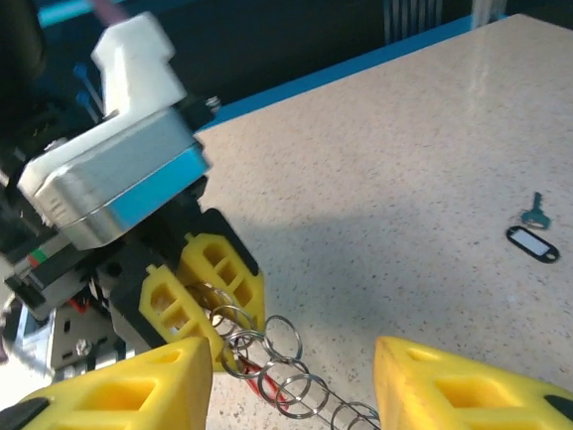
So how far away from us is the spot at pixel x=180, y=39 in this picture? (Unit: centimetres) Just the number. 60.6
So how far away from us is the spot at pixel x=28, y=148 in this picture? (Unit: centimetres) Just the number. 17.5
So how far away from us is the spot at pixel x=56, y=126 in this picture? (Unit: centimetres) Just the number. 18.7
So how far away from us is the spot at pixel x=312, y=118 in this picture? (Unit: centimetres) Just the number. 59.1
